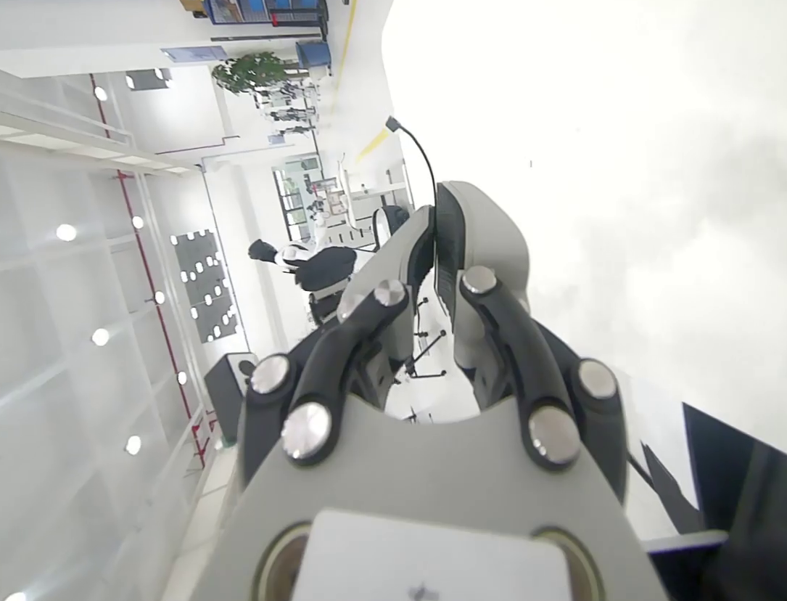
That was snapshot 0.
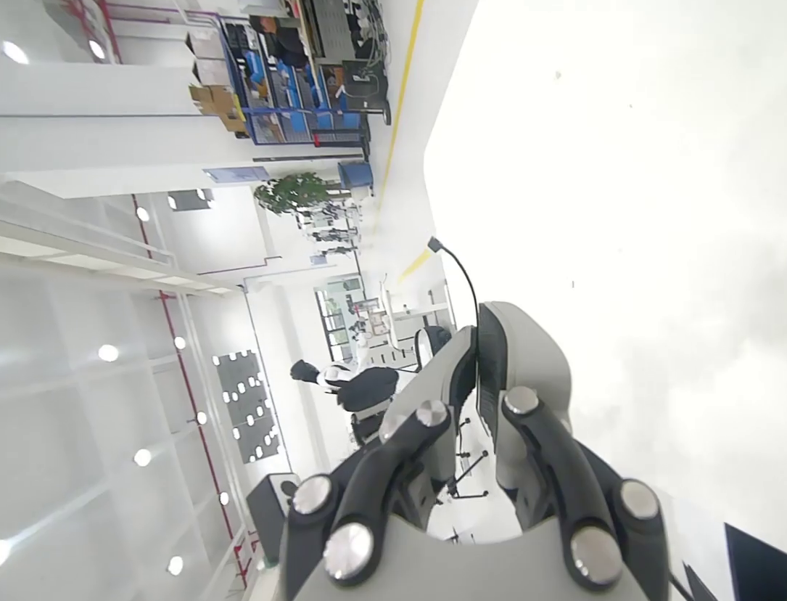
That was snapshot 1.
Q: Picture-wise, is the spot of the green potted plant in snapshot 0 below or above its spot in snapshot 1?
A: above
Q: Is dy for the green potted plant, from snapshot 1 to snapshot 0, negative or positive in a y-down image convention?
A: negative
